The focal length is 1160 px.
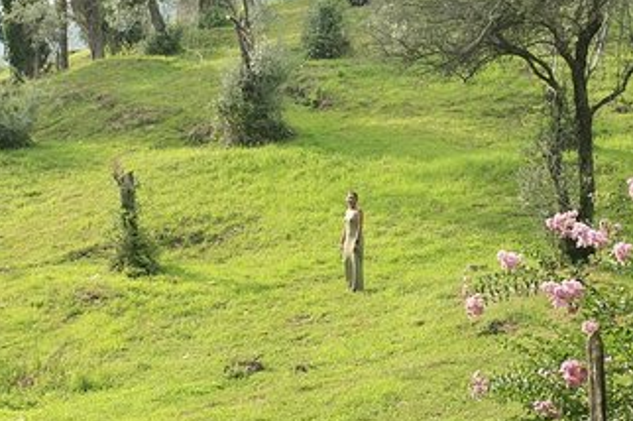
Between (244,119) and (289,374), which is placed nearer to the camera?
(289,374)

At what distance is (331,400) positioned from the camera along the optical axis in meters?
15.7

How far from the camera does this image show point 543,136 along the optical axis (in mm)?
22212

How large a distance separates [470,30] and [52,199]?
13.2m

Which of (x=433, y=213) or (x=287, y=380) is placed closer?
(x=287, y=380)

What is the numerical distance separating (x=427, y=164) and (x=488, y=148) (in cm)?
214

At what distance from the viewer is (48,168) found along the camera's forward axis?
3278 centimetres

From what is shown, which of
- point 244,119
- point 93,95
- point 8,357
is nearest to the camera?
point 8,357

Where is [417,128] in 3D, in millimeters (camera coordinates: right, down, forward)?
(2871, -2313, 32626)

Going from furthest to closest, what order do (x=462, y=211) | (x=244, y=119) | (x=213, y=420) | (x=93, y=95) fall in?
1. (x=93, y=95)
2. (x=244, y=119)
3. (x=462, y=211)
4. (x=213, y=420)

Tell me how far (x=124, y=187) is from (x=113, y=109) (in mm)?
14482

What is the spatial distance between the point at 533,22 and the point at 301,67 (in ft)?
59.8

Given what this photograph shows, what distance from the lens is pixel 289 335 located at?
19.5 metres

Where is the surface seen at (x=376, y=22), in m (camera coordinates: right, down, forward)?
(1.22, -3.82, 23.40)

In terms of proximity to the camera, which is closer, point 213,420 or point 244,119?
point 213,420

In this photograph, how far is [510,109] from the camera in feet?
110

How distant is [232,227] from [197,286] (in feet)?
13.4

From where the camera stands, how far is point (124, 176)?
23.6m

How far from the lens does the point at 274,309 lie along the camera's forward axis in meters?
21.1

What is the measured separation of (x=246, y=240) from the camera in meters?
25.9

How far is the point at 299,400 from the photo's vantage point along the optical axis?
1592 cm

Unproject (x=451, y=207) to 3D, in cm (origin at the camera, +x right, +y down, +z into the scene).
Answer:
(303, -6, 2589)

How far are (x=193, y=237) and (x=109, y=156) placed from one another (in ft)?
25.4
